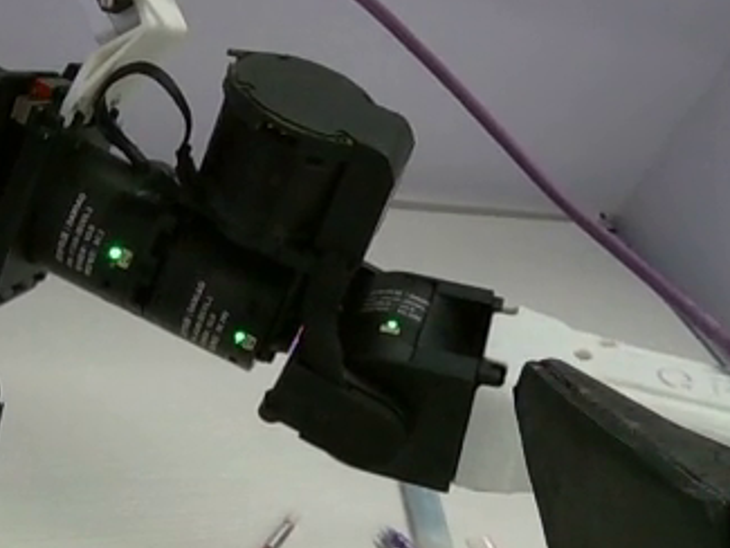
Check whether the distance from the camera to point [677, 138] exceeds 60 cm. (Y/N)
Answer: Y.
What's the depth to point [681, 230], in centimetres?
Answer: 107.1
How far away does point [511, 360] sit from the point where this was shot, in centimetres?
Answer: 32.8
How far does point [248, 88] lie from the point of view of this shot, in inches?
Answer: 11.4
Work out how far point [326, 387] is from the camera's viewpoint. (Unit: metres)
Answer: 0.318
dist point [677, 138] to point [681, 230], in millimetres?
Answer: 112
